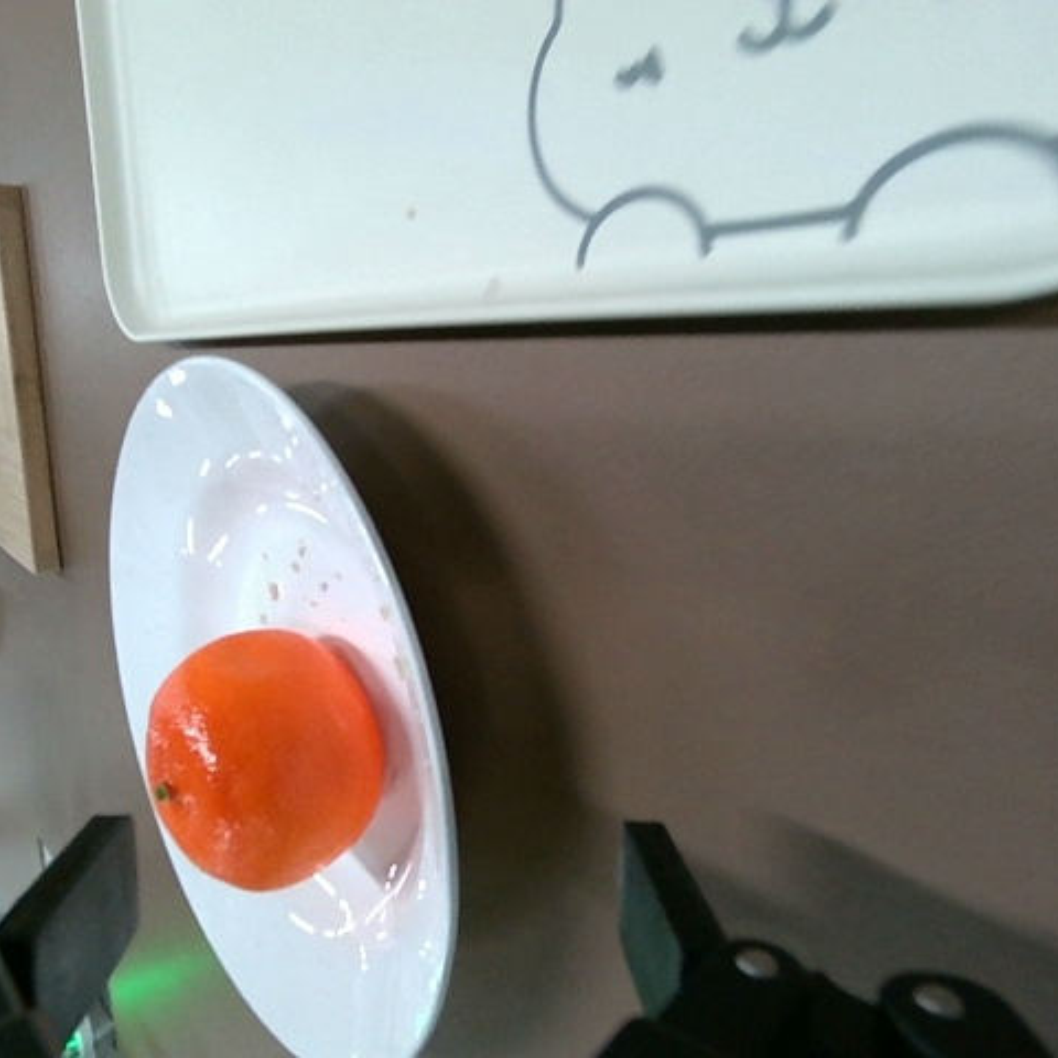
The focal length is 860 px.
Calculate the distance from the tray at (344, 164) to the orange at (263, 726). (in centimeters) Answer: About 15.4 centimeters.
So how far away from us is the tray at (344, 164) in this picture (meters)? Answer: Looks like 0.232 meters.
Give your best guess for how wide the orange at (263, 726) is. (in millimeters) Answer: Close to 65 millimeters.
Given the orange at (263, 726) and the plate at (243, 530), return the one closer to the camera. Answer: It's the orange.
